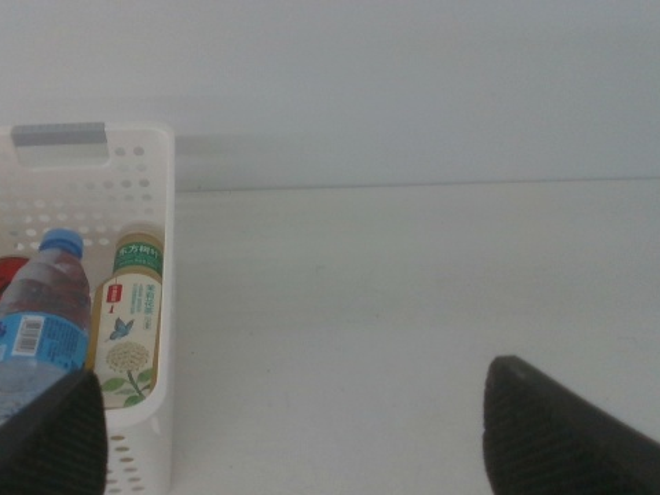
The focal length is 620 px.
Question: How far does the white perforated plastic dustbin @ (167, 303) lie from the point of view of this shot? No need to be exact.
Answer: 375 mm

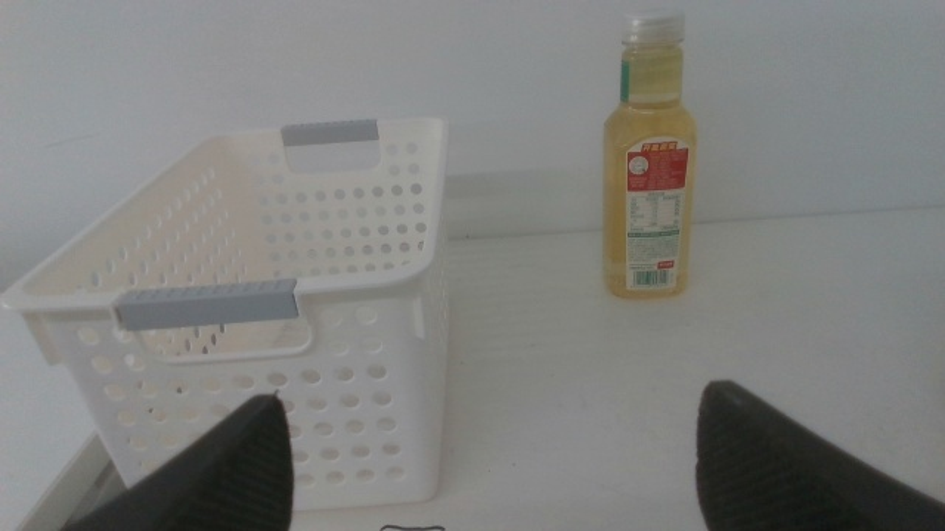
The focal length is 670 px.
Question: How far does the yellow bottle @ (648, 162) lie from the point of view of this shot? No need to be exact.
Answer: 445 mm

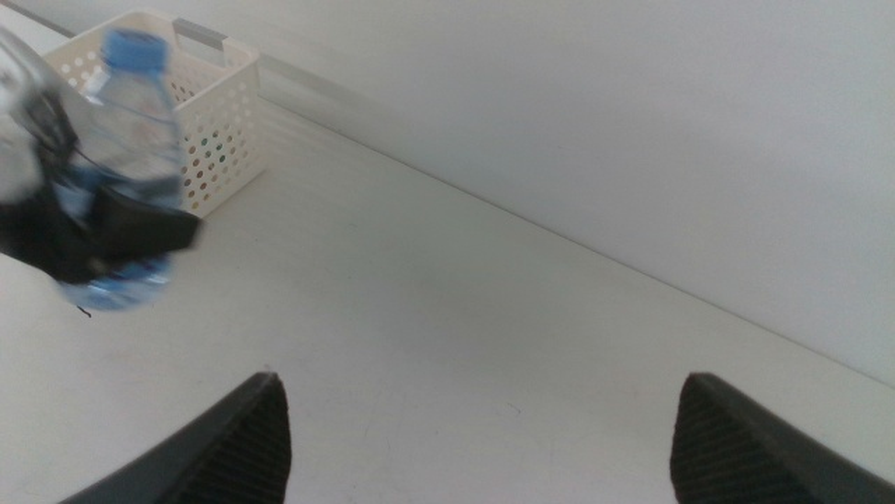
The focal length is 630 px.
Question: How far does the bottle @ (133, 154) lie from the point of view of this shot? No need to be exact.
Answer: 332 mm

